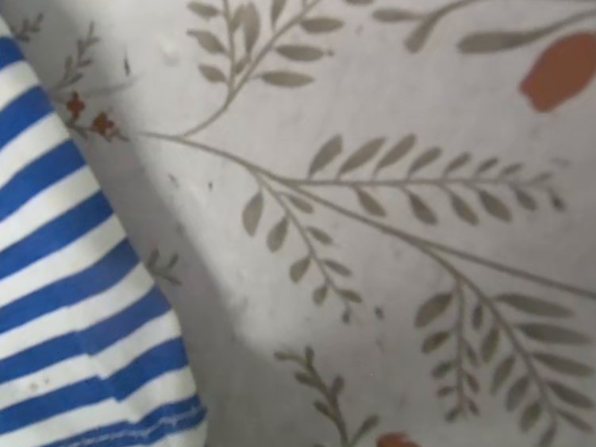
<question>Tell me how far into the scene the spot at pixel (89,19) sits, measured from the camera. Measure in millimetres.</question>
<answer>Close to 89 millimetres.</answer>
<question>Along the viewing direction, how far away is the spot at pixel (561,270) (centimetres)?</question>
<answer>8.8 centimetres.</answer>
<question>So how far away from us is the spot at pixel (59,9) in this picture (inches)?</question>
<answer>Depth: 3.5 inches.</answer>
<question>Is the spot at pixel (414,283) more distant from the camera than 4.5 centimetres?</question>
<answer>Yes</answer>
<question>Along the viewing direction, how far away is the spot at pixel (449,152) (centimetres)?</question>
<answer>8.6 centimetres from the camera.</answer>
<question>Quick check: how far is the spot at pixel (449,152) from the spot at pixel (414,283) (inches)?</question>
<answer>Around 0.8 inches.</answer>
